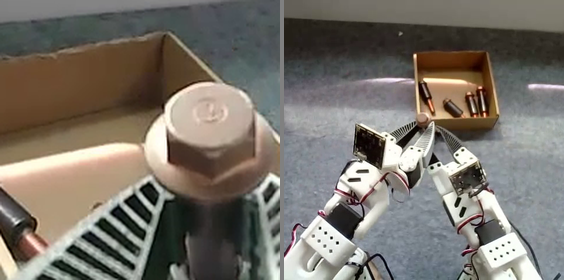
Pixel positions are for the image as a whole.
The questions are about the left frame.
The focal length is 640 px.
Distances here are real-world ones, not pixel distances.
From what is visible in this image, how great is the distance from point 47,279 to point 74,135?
0.962 ft

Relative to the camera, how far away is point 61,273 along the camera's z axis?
0.102m

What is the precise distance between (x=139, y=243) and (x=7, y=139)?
283 mm

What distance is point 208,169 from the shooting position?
10.5 cm

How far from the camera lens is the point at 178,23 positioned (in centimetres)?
51.7

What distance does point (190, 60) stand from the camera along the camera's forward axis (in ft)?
1.250

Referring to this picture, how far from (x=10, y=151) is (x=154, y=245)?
0.892ft

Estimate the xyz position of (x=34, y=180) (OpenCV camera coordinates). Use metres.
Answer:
(-0.056, 0.021, 0.359)

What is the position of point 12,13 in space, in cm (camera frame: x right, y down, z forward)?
(-9.4, -9.5, 48.8)

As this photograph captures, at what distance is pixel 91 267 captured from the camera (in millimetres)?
103

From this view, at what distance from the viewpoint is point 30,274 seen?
101mm

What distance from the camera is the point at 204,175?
0.349 feet

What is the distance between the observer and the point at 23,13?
19.34 inches

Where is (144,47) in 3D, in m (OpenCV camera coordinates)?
(0.003, -0.058, 0.397)

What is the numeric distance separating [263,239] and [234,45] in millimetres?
406

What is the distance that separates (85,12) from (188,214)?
0.416 m

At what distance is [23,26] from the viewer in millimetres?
488

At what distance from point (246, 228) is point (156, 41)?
0.292 meters
